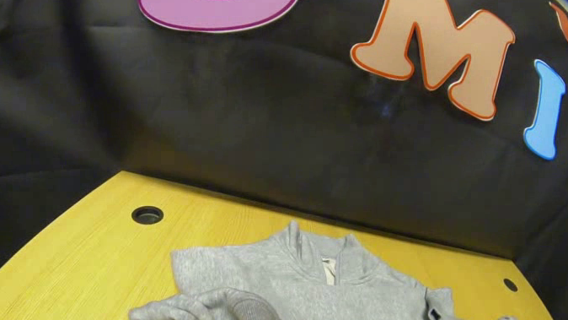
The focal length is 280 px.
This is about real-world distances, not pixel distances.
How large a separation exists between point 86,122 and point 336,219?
538 mm

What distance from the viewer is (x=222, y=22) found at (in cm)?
36.1

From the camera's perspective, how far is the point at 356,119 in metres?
0.423

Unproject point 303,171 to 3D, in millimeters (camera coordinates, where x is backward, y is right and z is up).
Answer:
(-461, 34, -22)

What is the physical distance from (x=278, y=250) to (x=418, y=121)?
333 mm

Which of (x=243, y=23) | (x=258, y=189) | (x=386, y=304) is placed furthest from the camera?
(x=258, y=189)

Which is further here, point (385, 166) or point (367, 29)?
point (385, 166)

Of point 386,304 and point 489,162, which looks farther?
point 489,162

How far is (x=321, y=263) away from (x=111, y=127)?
462 millimetres

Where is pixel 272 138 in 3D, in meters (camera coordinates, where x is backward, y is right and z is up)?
(-0.439, -0.018, 0.041)

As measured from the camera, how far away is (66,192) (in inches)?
16.90

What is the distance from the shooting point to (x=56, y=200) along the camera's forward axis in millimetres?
417

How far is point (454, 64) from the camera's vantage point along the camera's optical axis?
37.4 cm

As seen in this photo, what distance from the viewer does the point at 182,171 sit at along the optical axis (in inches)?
18.64

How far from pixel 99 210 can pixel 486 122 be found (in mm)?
711

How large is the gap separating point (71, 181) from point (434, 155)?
0.710m

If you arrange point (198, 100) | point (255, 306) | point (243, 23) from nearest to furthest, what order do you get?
point (255, 306) → point (243, 23) → point (198, 100)

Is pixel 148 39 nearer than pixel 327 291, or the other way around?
pixel 327 291

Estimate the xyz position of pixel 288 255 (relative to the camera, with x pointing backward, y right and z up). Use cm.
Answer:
(-34.9, 0.7, -14.8)

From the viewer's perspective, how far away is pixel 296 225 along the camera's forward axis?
0.420 metres

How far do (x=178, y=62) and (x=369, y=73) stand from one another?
0.296 metres

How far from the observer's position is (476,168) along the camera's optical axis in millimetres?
434

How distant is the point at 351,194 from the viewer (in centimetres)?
47.2
